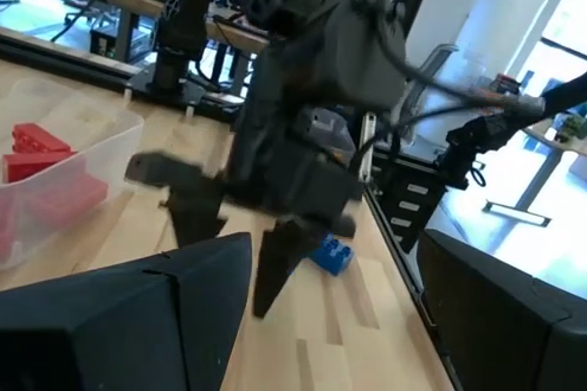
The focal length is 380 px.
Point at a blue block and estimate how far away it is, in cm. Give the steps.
Pixel: (331, 256)
Edge pixels: (322, 268), (341, 244)
Apparent size = √((341 − 322)² + (268 − 244)²) = 31 px
Physical size ≈ 3.4 cm
Distance = focal length × physical size / apparent size = 380 × 3.4 / 31 = 41.7 cm
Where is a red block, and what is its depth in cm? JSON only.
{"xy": [63, 203], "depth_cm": 31.9}
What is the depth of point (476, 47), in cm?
416.5
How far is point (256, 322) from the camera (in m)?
0.325
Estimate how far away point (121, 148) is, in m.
0.374
